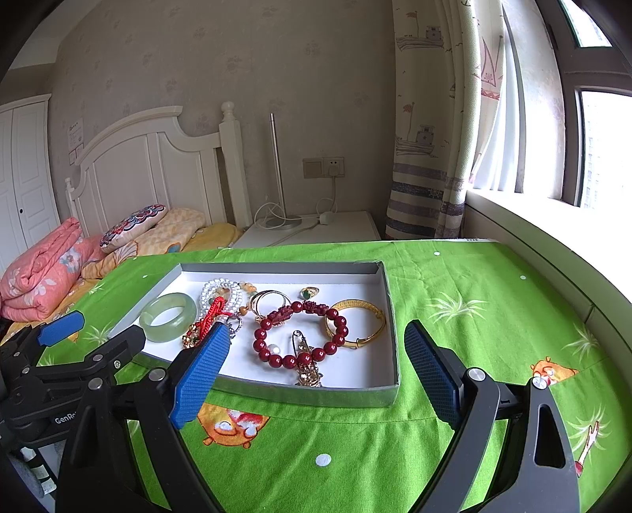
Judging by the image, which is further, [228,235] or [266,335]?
[228,235]

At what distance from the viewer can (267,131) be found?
0.924m

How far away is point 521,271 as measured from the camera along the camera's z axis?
0.279 metres

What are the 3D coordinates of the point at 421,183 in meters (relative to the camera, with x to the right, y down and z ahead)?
(0.310, -0.233, 0.660)

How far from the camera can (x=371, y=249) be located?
1.249 ft

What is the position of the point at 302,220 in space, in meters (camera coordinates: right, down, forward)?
(-0.063, -0.168, 0.995)

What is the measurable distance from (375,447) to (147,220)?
1078 millimetres

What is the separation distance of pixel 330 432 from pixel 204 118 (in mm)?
1205

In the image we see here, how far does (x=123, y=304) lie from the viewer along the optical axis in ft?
0.944

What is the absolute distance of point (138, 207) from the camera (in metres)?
1.067

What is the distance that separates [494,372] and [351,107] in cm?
101.3

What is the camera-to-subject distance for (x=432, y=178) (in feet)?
2.093

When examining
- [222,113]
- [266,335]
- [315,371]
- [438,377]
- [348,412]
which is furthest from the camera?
[222,113]

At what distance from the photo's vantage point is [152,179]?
99.4 centimetres

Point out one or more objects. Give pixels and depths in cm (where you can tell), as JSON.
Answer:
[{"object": "gold bangle", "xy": [356, 324]}, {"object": "dark red bead bracelet", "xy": [300, 336]}, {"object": "green tablecloth", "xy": [454, 292], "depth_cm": 26.2}, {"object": "tray", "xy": [312, 395], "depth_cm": 14.8}]

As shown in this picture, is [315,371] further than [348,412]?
Yes

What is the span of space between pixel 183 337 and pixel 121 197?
1378 mm

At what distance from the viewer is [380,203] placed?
1033mm
